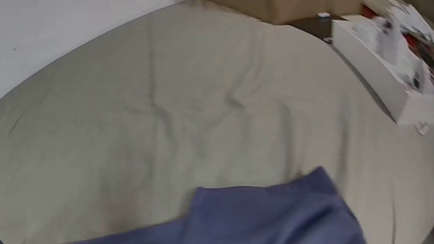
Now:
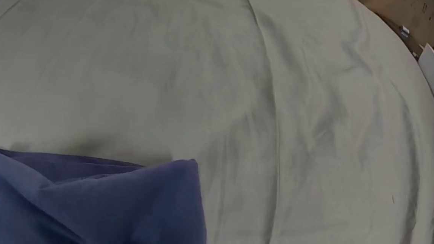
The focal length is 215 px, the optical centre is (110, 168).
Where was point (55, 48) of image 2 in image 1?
[52, 165]
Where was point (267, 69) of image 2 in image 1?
[154, 152]
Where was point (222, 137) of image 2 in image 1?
[128, 197]
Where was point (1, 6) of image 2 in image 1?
[6, 123]
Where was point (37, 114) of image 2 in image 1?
[49, 204]
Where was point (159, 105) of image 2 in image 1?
[102, 190]
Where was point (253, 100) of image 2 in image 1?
[144, 174]
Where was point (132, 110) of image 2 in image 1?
[91, 195]
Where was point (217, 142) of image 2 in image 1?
[126, 201]
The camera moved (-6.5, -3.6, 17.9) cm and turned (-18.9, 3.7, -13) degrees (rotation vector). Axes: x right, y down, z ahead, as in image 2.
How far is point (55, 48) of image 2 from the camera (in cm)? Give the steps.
In image 1: (52, 165)
Lens distortion: too large to triangulate
Depth by eye ≈ 22.3 cm
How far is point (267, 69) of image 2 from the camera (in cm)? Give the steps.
In image 1: (154, 152)
Lens distortion: too large to triangulate
Depth by eye ≈ 13.4 cm
